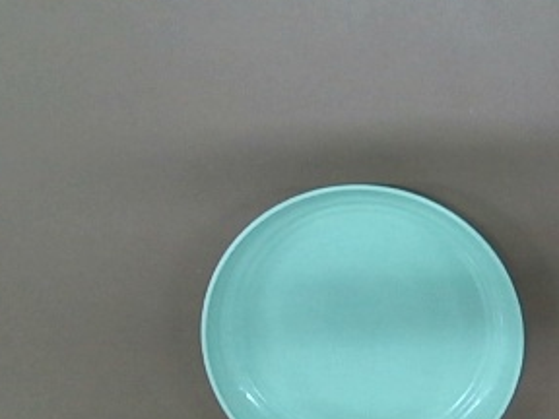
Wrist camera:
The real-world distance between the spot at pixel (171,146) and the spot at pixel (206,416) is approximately 180 millimeters.
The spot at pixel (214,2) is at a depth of 455 millimeters.
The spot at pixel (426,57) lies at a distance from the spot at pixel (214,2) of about 129 millimeters.
